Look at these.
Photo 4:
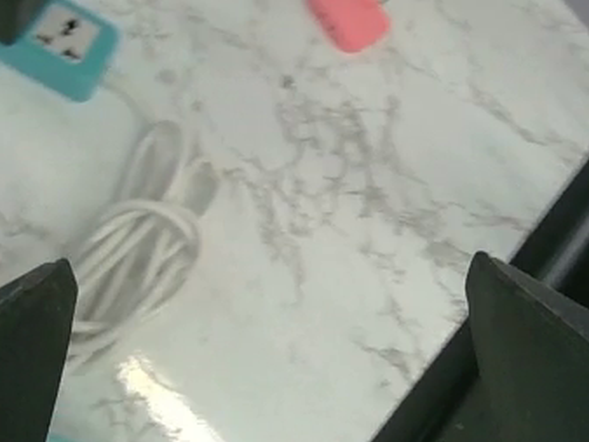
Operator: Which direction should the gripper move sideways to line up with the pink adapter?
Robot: right
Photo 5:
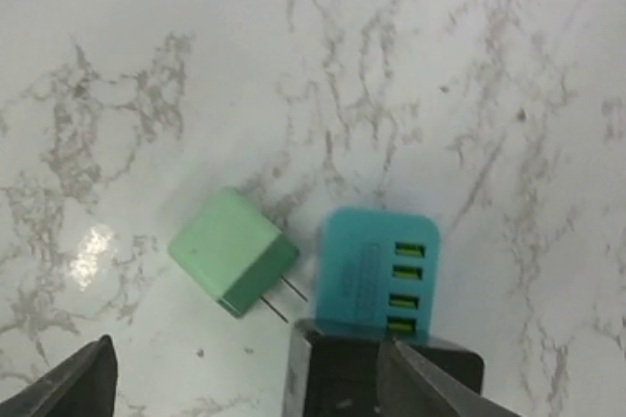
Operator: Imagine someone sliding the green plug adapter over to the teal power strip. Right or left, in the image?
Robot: right
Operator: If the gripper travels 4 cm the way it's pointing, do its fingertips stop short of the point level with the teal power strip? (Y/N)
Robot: Y
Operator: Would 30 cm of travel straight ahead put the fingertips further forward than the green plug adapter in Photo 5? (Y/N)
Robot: Y
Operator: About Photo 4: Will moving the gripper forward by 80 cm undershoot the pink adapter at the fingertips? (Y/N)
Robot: N
